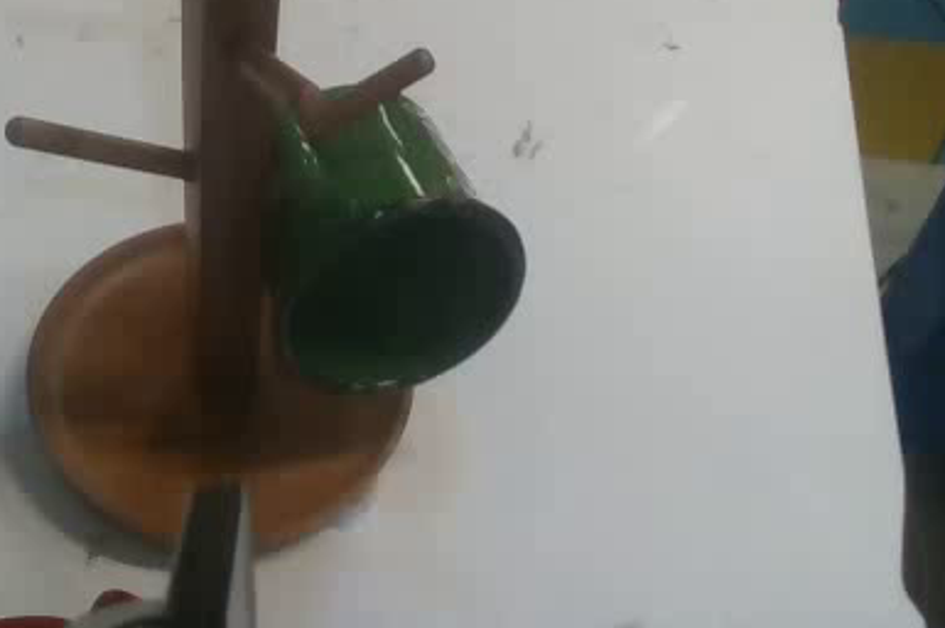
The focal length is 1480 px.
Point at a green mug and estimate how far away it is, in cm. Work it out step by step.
Location: (393, 271)
Edges: (269, 261), (511, 225)
Size in pixels = √((511 - 269)² + (261 - 225)²) = 245 px
Physical size ≈ 8.2 cm
Distance from the camera = focal length · physical size / size in pixels = 1480 · 8.2 / 245 = 49.5 cm
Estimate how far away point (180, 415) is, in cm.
57.2
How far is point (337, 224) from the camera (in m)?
0.478
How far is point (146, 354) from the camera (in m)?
0.585
